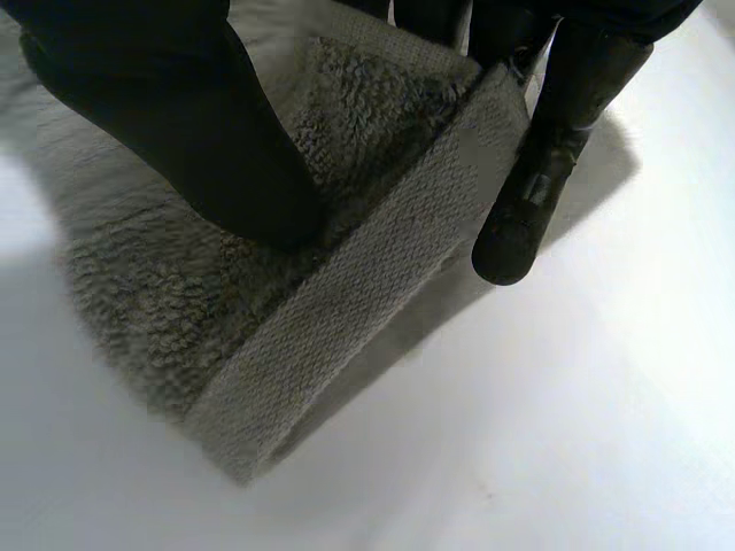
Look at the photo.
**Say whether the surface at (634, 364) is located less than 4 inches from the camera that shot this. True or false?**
False.

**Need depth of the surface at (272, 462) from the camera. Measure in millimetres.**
122 millimetres.

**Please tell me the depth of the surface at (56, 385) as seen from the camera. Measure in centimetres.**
12 centimetres.

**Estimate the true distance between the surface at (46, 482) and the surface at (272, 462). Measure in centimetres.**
6 centimetres.

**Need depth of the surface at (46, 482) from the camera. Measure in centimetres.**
11 centimetres.

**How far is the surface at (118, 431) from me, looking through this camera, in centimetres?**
12 centimetres.

